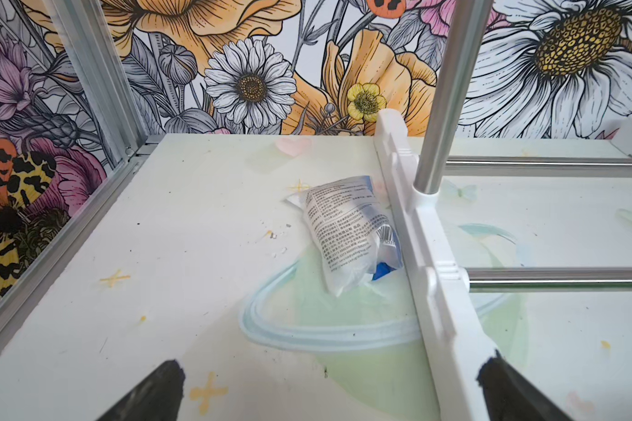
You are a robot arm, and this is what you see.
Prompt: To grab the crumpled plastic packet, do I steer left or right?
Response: Right.

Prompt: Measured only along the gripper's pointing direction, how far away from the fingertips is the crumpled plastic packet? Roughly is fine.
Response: 7 inches.

